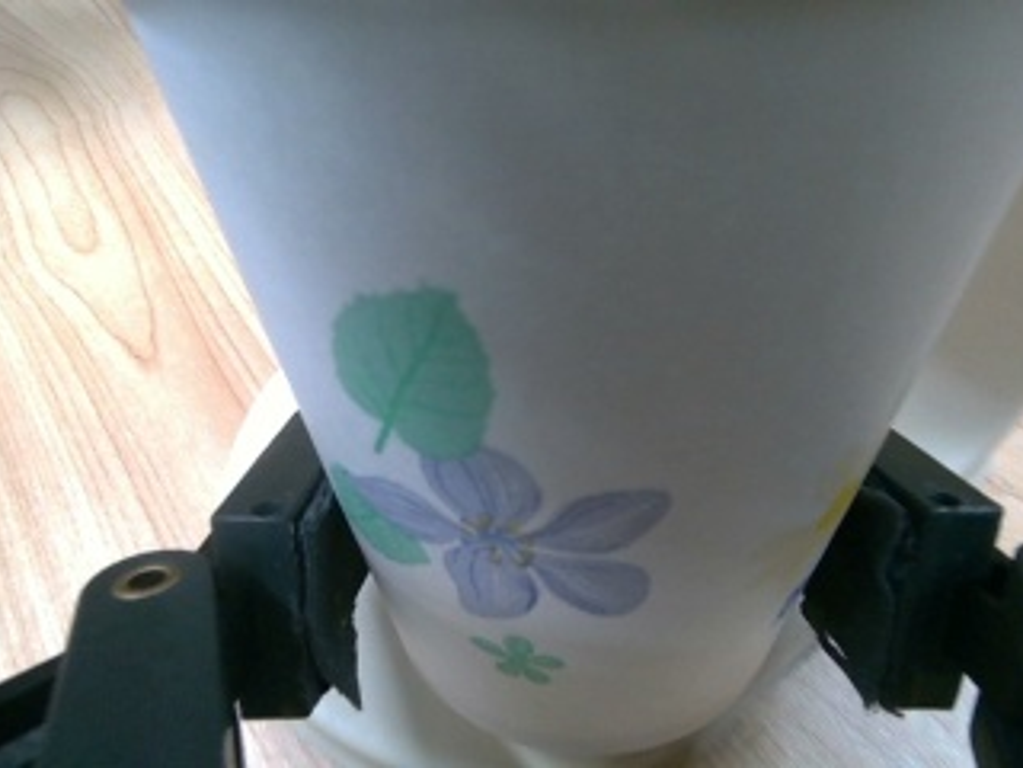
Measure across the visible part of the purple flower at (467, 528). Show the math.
Physical size ≈ 2.4 cm
Endpoints: (372, 505), (643, 571)
Apparent size = √((643 − 372)² + (571 − 505)²) = 279 px
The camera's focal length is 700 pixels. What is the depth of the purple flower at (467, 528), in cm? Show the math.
Depth = focal length × physical size ÷ apparent size = 700 × 2.4 ÷ 279 = 6.0 cm
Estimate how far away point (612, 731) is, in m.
0.077
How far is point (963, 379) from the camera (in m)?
0.105
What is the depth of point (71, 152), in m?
0.205
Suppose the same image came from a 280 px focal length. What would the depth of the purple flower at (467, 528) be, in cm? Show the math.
Depth = focal length × physical size ÷ apparent size = 280 × 2.4 ÷ 279 = 2.4 cm
